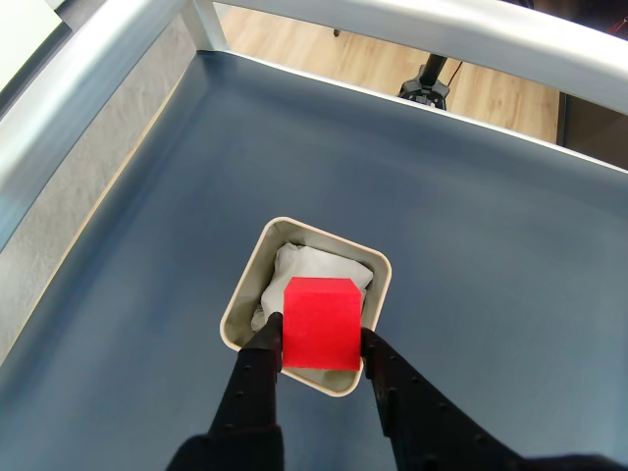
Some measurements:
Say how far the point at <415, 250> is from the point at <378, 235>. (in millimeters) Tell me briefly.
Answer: 40 mm
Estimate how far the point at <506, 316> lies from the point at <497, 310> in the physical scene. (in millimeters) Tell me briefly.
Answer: That's roughly 10 mm.
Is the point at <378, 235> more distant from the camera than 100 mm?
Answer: Yes.
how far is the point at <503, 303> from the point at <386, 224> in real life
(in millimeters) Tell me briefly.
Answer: Somewhere around 132 mm.
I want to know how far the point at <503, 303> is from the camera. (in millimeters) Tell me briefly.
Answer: Close to 230 mm.
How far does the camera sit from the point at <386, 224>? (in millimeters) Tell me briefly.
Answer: Its depth is about 252 mm.
